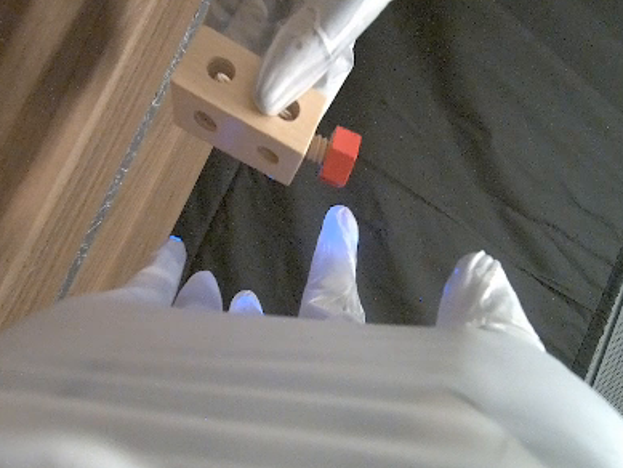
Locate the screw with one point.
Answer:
(337, 153)

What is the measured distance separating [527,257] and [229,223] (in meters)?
0.569

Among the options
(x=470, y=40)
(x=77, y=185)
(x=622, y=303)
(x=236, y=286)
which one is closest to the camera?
(x=77, y=185)

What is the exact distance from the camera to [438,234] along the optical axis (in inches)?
26.75

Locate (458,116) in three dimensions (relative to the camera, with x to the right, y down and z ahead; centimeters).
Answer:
(27.5, -20.2, 70.9)

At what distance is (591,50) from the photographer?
0.776m

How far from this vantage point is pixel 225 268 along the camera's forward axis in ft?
1.958

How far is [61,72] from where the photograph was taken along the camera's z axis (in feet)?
0.703

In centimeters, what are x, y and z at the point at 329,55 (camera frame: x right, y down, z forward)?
(0.6, -6.4, 14.7)

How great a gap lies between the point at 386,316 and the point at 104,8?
0.564 m

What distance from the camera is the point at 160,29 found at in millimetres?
302

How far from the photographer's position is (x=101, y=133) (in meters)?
0.278

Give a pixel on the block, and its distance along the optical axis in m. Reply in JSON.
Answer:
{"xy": [237, 106], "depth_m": 0.150}

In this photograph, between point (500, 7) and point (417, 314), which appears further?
point (500, 7)

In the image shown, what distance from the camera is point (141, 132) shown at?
34.2cm

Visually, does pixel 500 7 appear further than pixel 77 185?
Yes

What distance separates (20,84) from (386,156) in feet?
1.868

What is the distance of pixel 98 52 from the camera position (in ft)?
0.782

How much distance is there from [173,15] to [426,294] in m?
0.555
